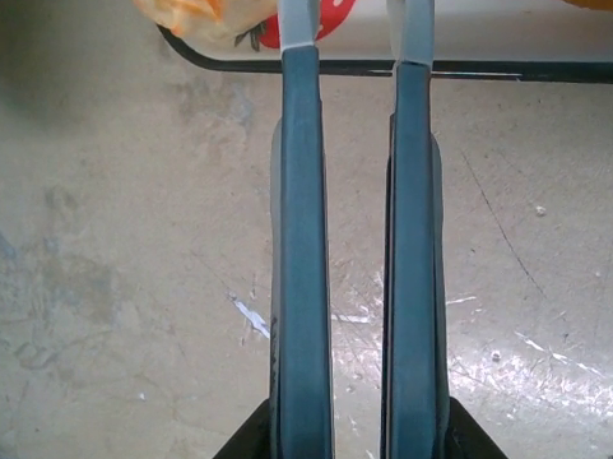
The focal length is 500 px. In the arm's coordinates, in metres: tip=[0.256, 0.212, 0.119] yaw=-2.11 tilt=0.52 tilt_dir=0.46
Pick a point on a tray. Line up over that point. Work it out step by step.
Tray: pixel (557, 72)
Spot straight below the gripper: (360, 423)
Error right in the image ≈ 0.022 m
Error up in the image ≈ 0.074 m
Image right, in the arm's axes = (cos(yaw), sin(yaw)) = (cos(-2.11), sin(-2.11)) = (-0.513, -0.858)
Image up, in the arm's axes = (-sin(yaw), cos(yaw)) = (0.858, -0.513)
Move = error right × image right + error up × image up = 0.022 × (-0.513, -0.858) + 0.074 × (0.858, -0.513) = (0.052, -0.057) m
Target = tip + move = (0.256, 0.212) + (0.052, -0.057) = (0.308, 0.155) m
Distance to move = √(0.052² + (-0.057)²) = 0.077 m
Already lined up (within 0.02 m)? 0.077 ≥ 0.02, so no
